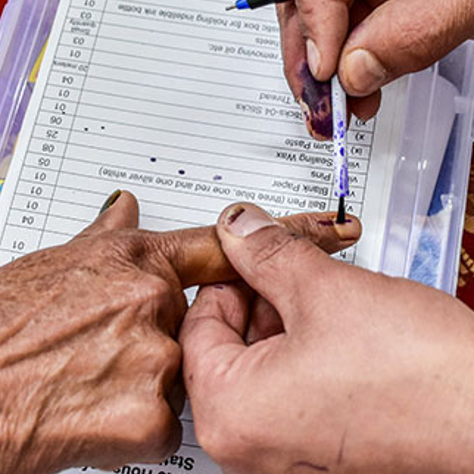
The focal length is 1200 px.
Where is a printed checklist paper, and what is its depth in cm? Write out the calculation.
Location: (171, 111)
Opposite edges: (33, 96), (392, 131)
Apparent size = √((392 - 33)² + (131 - 96)²) = 361 px
Actual size ≈ 13.4 cm
Distance = focal length · actual size / apparent size = 1200 · 13.4 / 361 = 44.5 cm
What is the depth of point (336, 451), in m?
0.339
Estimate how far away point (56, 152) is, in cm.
43.8
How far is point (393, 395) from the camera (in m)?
0.337
